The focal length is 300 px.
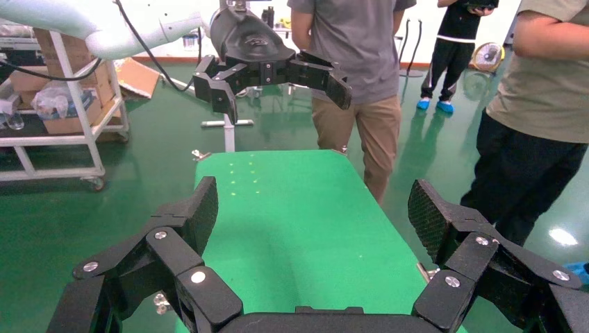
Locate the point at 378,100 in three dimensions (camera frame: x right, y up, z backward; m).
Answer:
(0.327, 0.277, -1.213)

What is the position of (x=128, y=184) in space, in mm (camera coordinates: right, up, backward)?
(-1033, -92, -1857)

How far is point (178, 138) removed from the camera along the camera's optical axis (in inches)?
93.05

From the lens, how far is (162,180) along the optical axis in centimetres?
189.7

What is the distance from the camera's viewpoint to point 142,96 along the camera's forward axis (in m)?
3.052

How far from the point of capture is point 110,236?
150.0 centimetres

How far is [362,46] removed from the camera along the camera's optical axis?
1.058 m

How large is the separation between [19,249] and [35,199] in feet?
1.377

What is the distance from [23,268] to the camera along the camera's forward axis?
52.69 inches

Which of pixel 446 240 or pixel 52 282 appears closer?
pixel 446 240

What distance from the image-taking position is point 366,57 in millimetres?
1079

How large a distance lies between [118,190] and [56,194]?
0.352m

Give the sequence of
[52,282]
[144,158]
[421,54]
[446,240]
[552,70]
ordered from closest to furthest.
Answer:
[446,240] < [552,70] < [52,282] < [144,158] < [421,54]

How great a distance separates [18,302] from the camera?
1.203 meters

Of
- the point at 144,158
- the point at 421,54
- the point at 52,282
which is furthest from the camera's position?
the point at 421,54

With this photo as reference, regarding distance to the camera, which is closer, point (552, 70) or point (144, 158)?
point (552, 70)

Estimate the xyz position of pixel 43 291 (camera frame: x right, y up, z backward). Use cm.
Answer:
(-104.8, -50.5, -124.3)

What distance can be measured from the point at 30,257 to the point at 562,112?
220.7 centimetres

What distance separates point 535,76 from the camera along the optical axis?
3.104ft

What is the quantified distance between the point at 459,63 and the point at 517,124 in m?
2.360

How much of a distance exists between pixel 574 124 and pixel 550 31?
0.350 metres

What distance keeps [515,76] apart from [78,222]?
6.756ft
